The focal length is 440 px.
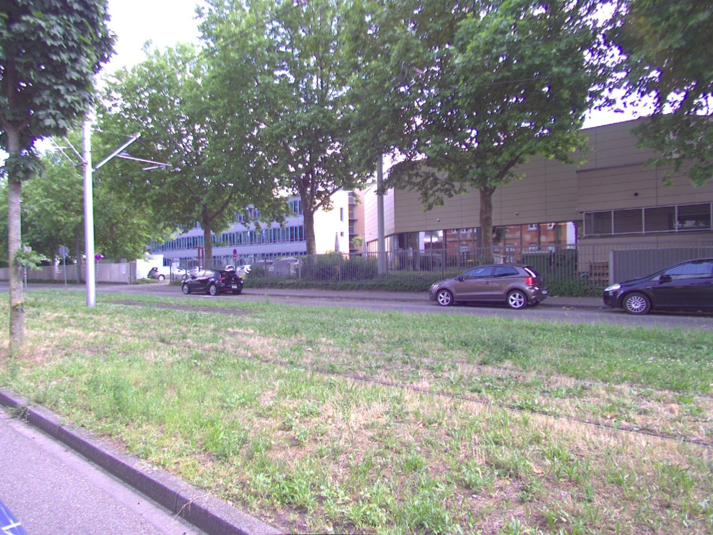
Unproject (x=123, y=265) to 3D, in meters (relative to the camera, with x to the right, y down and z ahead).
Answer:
(-26.08, -0.27, 48.16)

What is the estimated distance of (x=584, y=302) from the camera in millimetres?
15609

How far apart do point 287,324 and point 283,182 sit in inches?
868

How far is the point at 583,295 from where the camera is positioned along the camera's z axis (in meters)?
17.3

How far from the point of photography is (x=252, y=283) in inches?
1126

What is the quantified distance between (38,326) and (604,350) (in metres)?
12.4

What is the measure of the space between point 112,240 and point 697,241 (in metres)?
42.9

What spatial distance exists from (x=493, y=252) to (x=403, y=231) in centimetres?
1201

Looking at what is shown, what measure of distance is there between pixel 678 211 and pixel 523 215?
8.27m

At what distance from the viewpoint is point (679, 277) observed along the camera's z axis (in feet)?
39.5

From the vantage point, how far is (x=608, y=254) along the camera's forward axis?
19.7 meters

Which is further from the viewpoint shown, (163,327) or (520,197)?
(520,197)

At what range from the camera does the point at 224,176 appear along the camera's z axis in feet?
91.4

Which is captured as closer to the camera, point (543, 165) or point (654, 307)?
point (654, 307)

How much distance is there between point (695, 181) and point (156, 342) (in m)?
16.2

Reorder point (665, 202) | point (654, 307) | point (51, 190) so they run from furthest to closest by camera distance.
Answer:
point (51, 190) → point (665, 202) → point (654, 307)

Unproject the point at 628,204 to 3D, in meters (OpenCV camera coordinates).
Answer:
(11.21, -2.52, 19.20)

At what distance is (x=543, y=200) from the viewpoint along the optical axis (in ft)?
83.3

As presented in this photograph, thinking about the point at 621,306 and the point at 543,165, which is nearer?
the point at 621,306

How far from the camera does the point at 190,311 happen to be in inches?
549

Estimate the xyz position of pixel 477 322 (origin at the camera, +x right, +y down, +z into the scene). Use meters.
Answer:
(2.68, 1.19, 10.18)

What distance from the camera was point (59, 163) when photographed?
123 feet

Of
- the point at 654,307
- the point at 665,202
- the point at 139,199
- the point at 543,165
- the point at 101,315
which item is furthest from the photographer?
the point at 139,199
